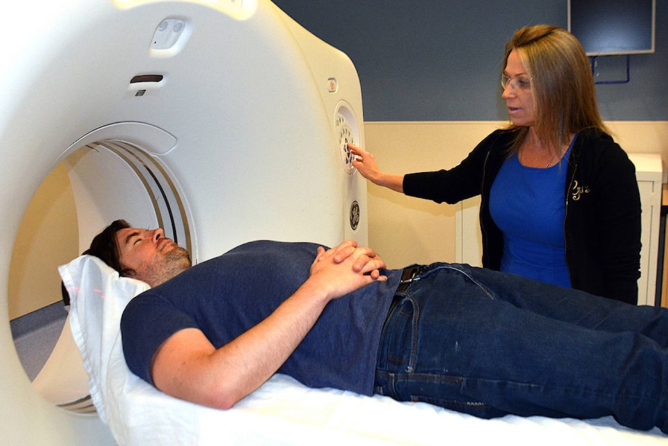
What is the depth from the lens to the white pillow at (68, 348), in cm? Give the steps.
Edges: (92, 257), (70, 412)
Physical span across the view ≈ 35.1 cm
Span in pixels = √((92 - 70)² + (412 - 257)²) = 157 px
Focal length ≈ 630 px
Distance from the camera = focal length × physical span / span in pixels = 630 × 35.1 / 157 = 140.8 cm
